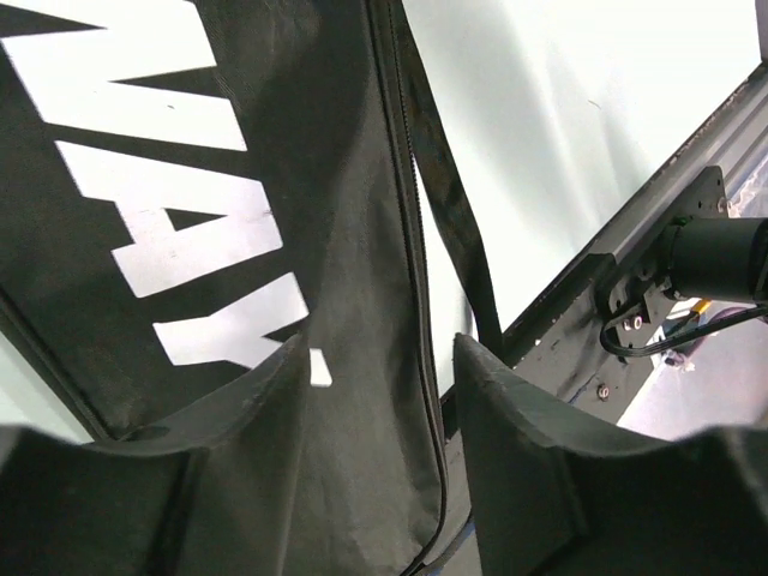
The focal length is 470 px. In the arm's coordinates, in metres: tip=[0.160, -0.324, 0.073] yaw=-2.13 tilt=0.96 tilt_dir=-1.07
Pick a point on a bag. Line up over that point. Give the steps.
Bag: at (209, 171)
Spot straight below the gripper: (297, 323)
Error right in the image ≈ -0.035 m
Error up in the image ≈ 0.061 m
Image right, in the arm's axes = (cos(yaw), sin(yaw)) = (cos(-2.13), sin(-2.13)) = (-0.531, -0.848)
Image up, in the arm's axes = (-sin(yaw), cos(yaw)) = (0.848, -0.531)
Move = error right × image right + error up × image up = -0.035 × (-0.531, -0.848) + 0.061 × (0.848, -0.531) = (0.070, -0.003) m
Goal = tip + move = (0.160, -0.324) + (0.070, -0.003) = (0.230, -0.327) m
Distance to move = √(0.070² + (-0.003)²) = 0.070 m
Already lined up (within 0.02 m)? 0.070 ≥ 0.02, so no
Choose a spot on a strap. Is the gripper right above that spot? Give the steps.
Strap: at (449, 203)
Spot straight below the gripper: (297, 323)
Error right in the image ≈ 0.087 m
Error up in the image ≈ 0.055 m
Image right, in the arm's axes = (cos(yaw), sin(yaw)) = (cos(-2.13), sin(-2.13)) = (-0.531, -0.848)
Image up, in the arm's axes = (-sin(yaw), cos(yaw)) = (0.848, -0.531)
Move = error right × image right + error up × image up = 0.087 × (-0.531, -0.848) + 0.055 × (0.848, -0.531) = (0.000, -0.103) m
Goal = tip + move = (0.160, -0.324) + (0.000, -0.103) = (0.160, -0.427) m
Distance to move = √(0.000² + (-0.103)²) = 0.103 m
Lined up (within 0.02 m)? 0.103 ≥ 0.02, so no
